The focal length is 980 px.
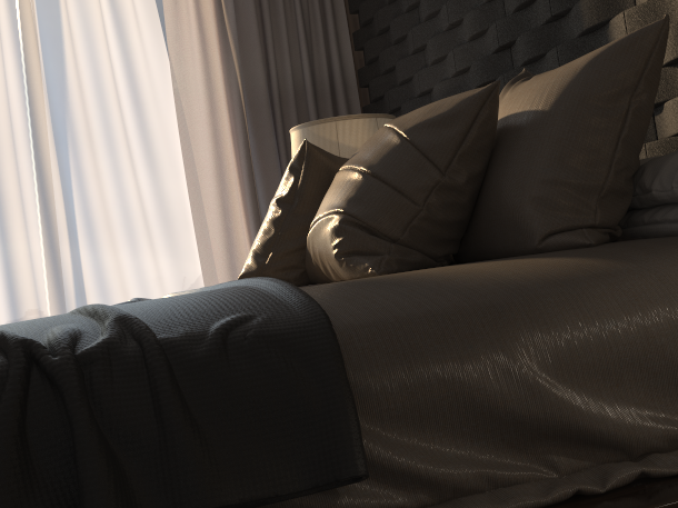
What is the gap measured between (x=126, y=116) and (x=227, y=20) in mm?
701

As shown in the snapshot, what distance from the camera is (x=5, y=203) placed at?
439 centimetres

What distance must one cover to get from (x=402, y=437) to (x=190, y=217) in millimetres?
3493

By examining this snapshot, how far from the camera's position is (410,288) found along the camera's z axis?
1.64 m

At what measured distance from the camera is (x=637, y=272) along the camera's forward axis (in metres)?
1.65

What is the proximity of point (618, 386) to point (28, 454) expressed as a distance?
0.87 m

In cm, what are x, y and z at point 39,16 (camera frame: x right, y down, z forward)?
(-139, -111, 459)

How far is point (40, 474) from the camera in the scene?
127 cm

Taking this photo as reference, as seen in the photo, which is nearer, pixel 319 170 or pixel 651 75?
pixel 651 75

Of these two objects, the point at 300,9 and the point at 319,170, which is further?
the point at 300,9

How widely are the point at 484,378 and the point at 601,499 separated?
240mm

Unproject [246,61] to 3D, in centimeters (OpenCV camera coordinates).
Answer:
(-47, -98, 496)

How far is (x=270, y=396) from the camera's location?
136 cm

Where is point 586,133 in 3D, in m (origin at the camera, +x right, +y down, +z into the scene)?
(0.53, -0.25, 2.03)

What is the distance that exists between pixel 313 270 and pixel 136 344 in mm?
1186

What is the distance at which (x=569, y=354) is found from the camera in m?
1.52

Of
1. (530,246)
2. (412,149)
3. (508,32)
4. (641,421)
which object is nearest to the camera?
(641,421)

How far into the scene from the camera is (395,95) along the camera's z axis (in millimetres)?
4645

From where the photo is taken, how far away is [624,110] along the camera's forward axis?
204 cm

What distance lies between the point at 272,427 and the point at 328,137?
8.09ft

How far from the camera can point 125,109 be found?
187 inches

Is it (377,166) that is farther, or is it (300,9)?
(300,9)

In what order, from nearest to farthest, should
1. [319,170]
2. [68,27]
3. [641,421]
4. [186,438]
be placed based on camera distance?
[186,438]
[641,421]
[319,170]
[68,27]
